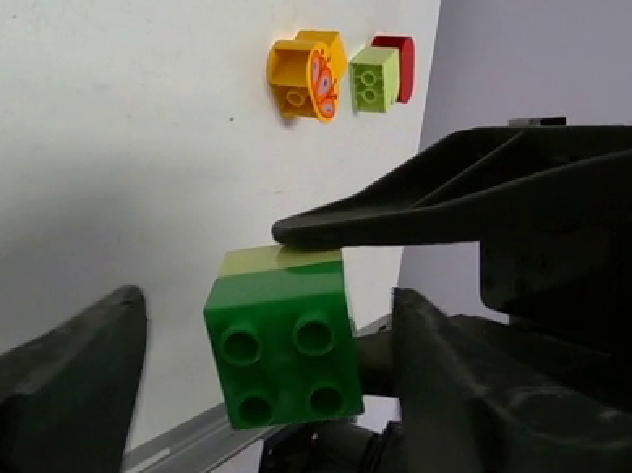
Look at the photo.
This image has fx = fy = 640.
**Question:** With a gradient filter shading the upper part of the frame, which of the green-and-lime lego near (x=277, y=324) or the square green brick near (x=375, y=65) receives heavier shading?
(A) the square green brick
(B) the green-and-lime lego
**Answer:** (A)

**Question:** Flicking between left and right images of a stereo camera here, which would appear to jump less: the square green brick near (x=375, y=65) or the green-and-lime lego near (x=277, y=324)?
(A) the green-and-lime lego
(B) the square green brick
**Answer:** (B)

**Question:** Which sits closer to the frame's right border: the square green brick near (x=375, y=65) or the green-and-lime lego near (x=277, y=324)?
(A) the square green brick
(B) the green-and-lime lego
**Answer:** (A)

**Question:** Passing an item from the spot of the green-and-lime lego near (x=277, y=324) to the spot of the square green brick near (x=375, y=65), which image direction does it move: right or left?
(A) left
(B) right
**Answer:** (B)

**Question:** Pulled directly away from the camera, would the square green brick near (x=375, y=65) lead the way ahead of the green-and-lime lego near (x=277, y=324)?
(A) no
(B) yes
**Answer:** (B)

